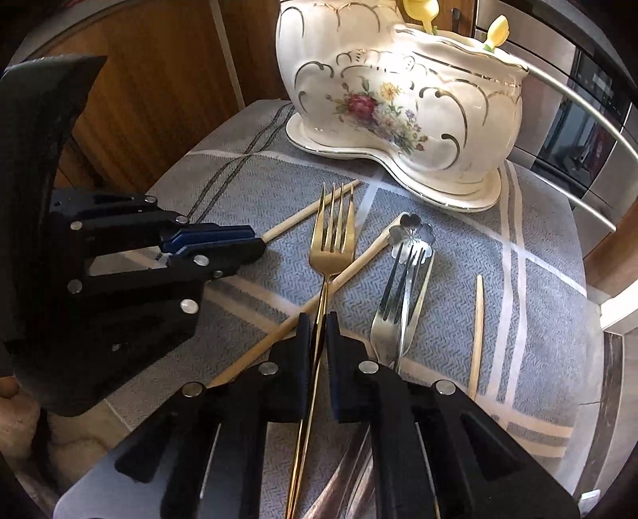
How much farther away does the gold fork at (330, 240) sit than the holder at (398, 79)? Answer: Approximately 5.6 cm.
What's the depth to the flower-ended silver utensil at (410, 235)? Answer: Approximately 12.8 cm.
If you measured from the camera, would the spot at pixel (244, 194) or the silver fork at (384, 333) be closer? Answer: The silver fork at (384, 333).
